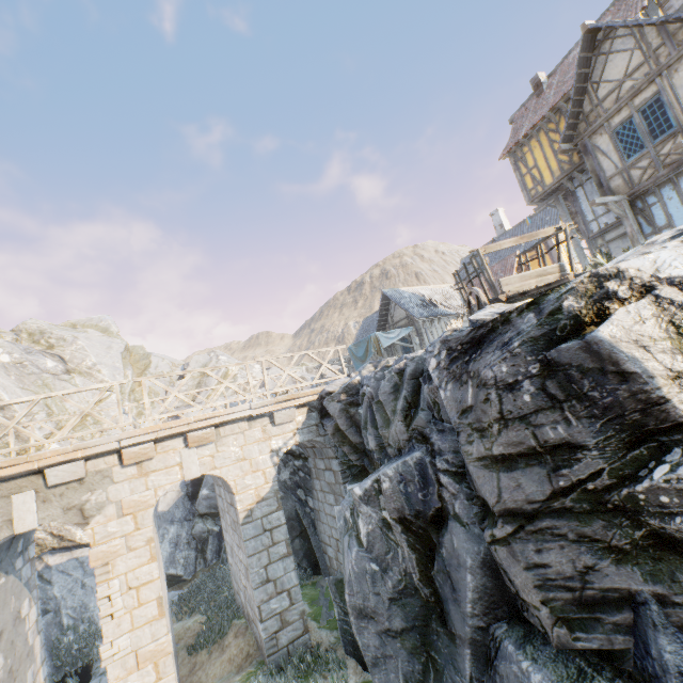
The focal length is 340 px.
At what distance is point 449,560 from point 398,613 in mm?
1861

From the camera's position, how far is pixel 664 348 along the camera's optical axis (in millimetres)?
3496

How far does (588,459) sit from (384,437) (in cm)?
395

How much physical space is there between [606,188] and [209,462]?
1654 centimetres

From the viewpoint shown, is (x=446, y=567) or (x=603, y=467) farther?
(x=446, y=567)

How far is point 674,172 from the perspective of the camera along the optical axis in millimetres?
11023

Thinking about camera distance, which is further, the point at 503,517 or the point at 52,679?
the point at 52,679

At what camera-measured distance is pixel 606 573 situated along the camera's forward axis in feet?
12.6

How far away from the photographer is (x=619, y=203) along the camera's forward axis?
12.3 meters

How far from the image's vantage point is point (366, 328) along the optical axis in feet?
101

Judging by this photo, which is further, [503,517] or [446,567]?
[446,567]

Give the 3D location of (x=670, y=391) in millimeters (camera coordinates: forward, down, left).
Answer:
(3398, 494, -3276)

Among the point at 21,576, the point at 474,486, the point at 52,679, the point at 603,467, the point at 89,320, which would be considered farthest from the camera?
the point at 89,320

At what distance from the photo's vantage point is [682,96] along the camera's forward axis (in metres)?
10.4

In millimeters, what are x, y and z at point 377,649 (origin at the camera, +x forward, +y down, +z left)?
(6496, 5857, -680)

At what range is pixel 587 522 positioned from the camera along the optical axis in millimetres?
3988

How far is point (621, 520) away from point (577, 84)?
51.1 ft

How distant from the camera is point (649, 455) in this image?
360cm

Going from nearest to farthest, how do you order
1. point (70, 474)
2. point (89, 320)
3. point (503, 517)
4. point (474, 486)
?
point (503, 517) → point (474, 486) → point (70, 474) → point (89, 320)

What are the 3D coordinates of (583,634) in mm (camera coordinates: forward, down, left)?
(4020, 3448, -2845)

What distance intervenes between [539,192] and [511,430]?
17.2 metres

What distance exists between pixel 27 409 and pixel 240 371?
24.3 m

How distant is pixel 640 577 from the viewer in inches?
145
